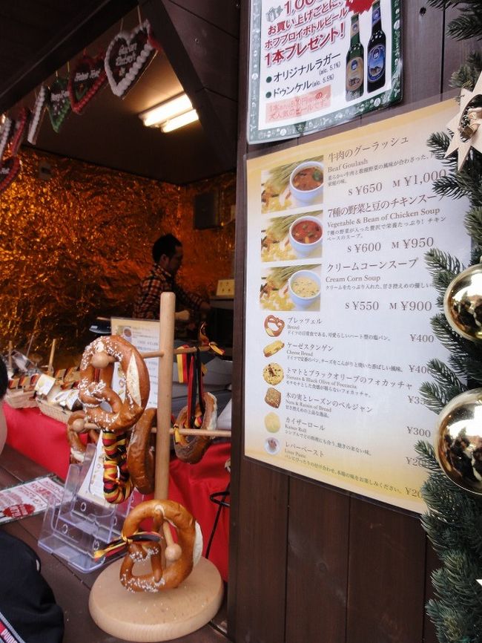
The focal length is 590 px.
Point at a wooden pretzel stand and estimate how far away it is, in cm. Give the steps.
Pixel: (202, 578)
Opposite edges: (154, 640), (172, 292)
Apparent size = √((172 - 154)² + (640 - 292)²) = 348 px
True size ≈ 55.3 cm
Distance = focal length · true size / apparent size = 590 · 55.3 / 348 = 93.8 cm
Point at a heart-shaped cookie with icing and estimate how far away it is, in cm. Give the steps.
Pixel: (129, 58)
Opposite edges: (113, 91), (147, 20)
Apparent size = √((147 - 113)² + (91 - 20)²) = 79 px
True size ≈ 16.6 cm
Distance = focal length · true size / apparent size = 590 · 16.6 / 79 = 124.0 cm
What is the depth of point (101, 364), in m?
0.875
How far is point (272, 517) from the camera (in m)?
0.869
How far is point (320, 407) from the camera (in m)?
0.802
